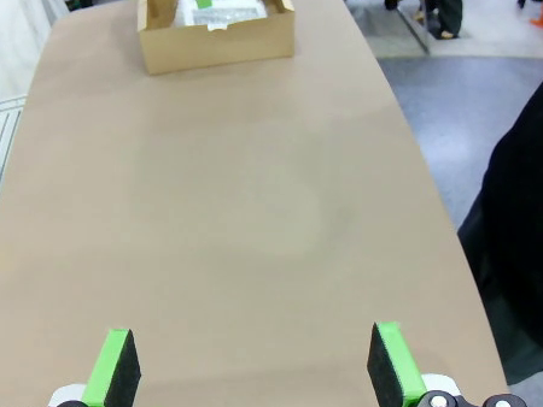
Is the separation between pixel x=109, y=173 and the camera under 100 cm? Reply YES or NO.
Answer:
YES
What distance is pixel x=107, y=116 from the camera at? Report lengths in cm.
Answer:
62.9 cm
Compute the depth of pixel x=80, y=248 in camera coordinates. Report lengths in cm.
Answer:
49.8 cm
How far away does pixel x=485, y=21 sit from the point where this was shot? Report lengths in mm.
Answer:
2442 mm
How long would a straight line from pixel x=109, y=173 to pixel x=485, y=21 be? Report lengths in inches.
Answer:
107.0 in
